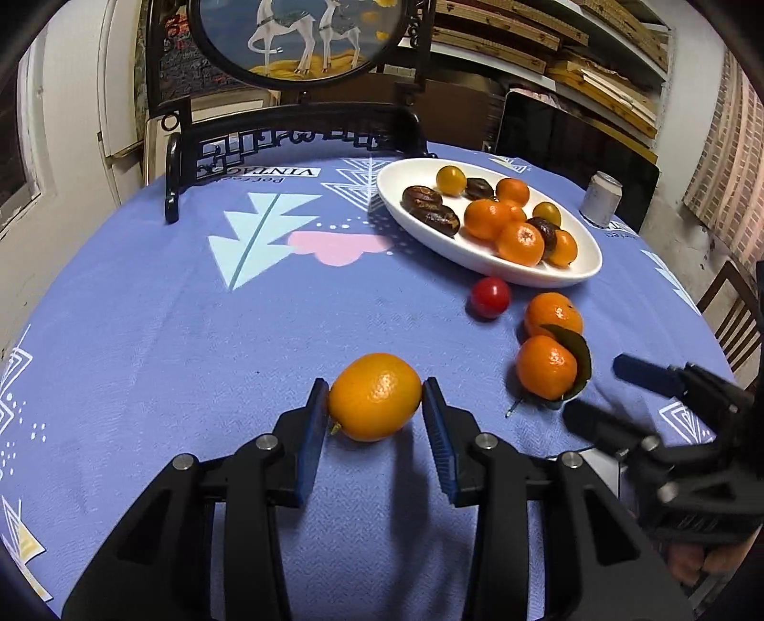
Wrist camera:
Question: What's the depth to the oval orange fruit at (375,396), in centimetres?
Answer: Somewhere near 10.9 centimetres.

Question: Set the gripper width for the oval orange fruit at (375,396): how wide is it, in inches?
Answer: Somewhere near 1.3 inches.

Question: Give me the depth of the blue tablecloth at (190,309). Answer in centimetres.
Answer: 17.5 centimetres or so.

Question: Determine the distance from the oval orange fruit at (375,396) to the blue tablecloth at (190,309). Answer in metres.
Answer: 0.149 metres

